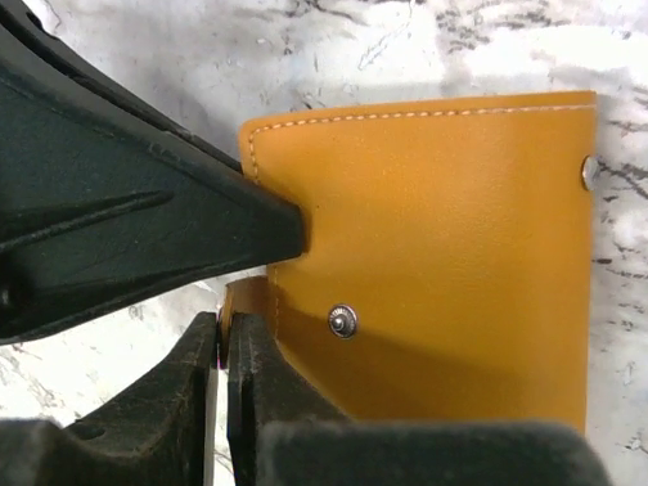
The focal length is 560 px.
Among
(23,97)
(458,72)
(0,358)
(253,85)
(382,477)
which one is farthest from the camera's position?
(0,358)

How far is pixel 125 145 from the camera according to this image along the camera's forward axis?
4.66 inches

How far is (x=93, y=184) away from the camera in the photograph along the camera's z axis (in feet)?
0.396

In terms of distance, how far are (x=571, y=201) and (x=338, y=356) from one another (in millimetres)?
62

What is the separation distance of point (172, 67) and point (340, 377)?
0.111m

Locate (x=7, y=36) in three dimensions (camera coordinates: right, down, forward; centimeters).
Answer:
(-6.4, -4.2, 10.5)

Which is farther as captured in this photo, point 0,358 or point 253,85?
point 0,358

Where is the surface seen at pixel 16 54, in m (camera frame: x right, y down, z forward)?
(-0.060, -0.037, 0.103)

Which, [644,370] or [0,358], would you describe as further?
[0,358]

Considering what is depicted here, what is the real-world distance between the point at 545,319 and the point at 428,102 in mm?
50

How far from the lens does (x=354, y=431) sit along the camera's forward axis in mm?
34

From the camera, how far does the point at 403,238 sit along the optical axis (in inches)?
4.93

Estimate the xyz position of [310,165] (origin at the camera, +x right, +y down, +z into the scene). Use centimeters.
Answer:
(-0.4, -1.8, 13.4)

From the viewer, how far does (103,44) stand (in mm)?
192

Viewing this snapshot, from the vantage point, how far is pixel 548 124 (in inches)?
4.32

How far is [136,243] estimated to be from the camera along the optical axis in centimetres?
13.0

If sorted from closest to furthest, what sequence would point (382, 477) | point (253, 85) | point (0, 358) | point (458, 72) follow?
point (382, 477)
point (458, 72)
point (253, 85)
point (0, 358)

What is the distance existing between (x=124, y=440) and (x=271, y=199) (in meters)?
0.078

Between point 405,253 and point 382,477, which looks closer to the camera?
point 382,477

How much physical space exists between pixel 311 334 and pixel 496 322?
0.045 metres

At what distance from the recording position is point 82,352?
0.249 meters

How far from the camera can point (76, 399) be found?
0.263m

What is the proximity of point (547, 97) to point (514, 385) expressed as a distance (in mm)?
58
